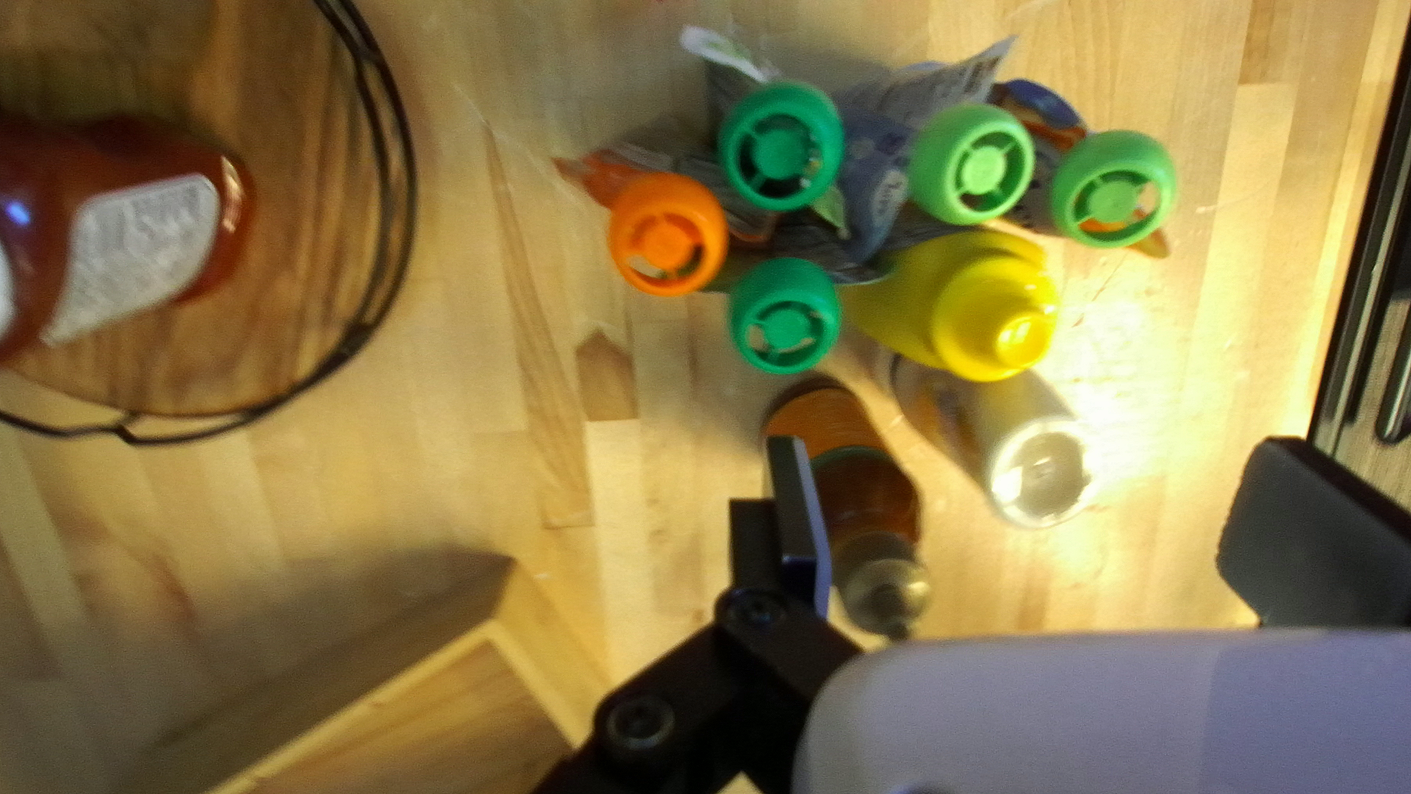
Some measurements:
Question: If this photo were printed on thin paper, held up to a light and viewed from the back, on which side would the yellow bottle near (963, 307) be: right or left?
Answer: Left.

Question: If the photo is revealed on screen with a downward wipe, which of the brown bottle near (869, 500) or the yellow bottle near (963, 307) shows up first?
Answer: The yellow bottle.

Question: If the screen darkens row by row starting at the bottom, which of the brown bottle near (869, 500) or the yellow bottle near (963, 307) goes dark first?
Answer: The brown bottle.

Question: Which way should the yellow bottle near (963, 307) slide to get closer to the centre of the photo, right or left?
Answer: Left.

